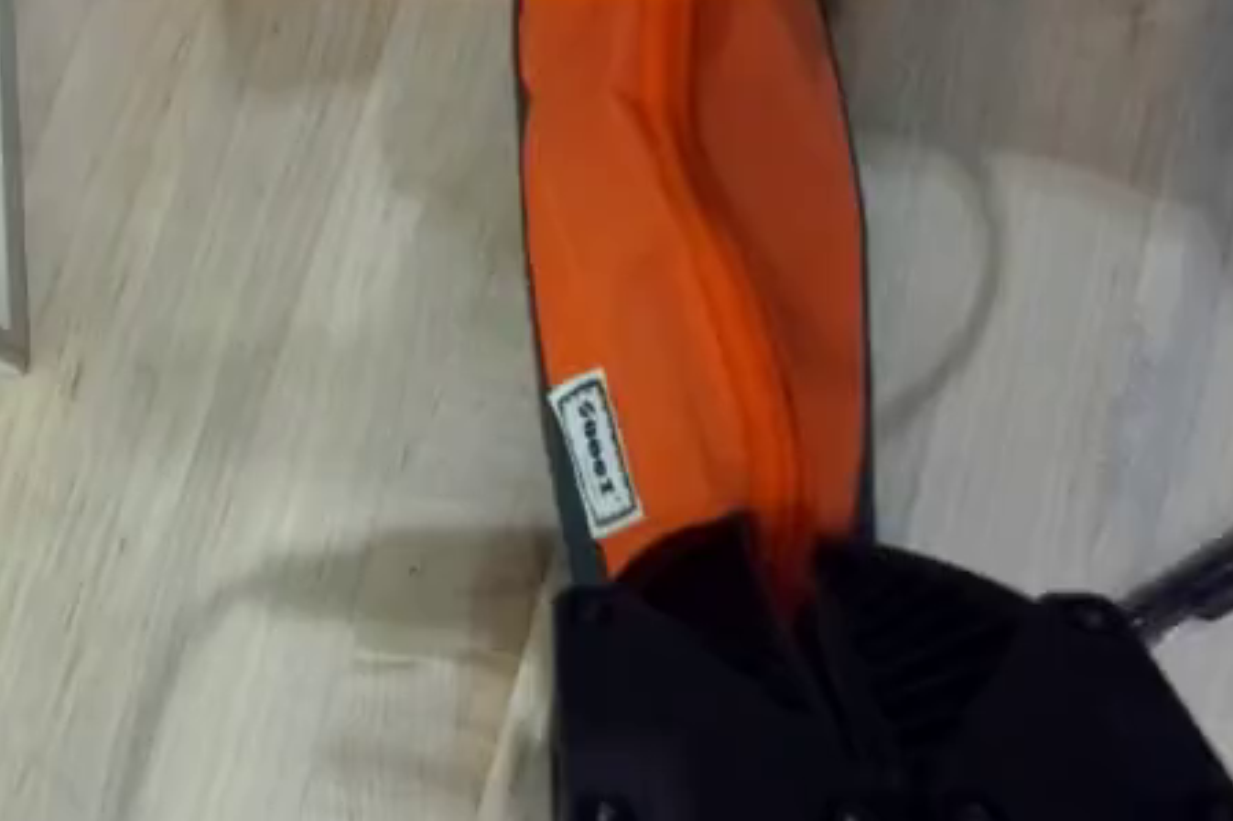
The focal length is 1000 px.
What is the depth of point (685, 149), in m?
0.20
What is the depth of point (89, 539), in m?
0.28
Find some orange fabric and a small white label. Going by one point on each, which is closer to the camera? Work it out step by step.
Orange fabric: at (690, 185), depth ≈ 20.2 cm
Small white label: at (580, 399), depth ≈ 23.3 cm
Depths: 20.2 < 23.3
Answer: orange fabric
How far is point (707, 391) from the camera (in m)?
0.20
